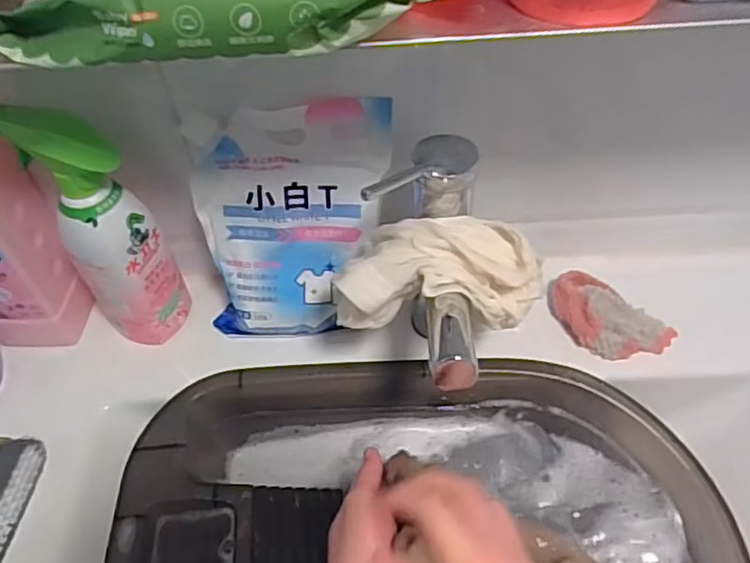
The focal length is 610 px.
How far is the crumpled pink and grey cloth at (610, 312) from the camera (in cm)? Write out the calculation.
Endpoints: (550, 280), (660, 353)
True span ≈ 11.9 cm
Apparent span = √((660 − 550)² + (353 − 280)²) = 132 px
Depth = focal length × true span / apparent span = 610 × 11.9 / 132 = 55.0 cm
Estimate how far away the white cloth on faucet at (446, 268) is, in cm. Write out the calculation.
Endpoints: (332, 280), (542, 283)
True span ≈ 15.1 cm
Apparent span = √((542 − 332)² + (283 − 280)²) = 210 px
Depth = focal length × true span / apparent span = 610 × 15.1 / 210 = 43.9 cm
